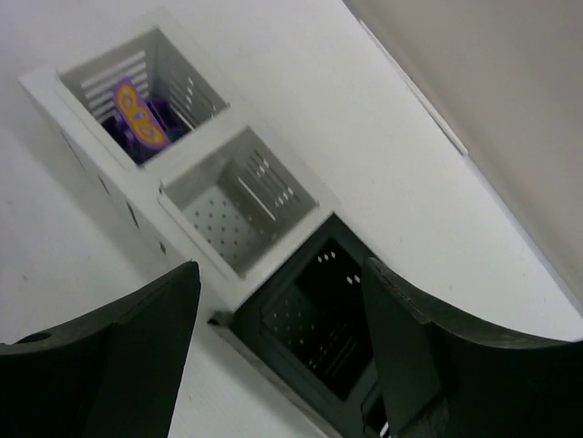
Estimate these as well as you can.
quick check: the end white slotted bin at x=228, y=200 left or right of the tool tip Left
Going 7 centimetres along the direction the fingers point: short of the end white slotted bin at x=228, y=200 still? Yes
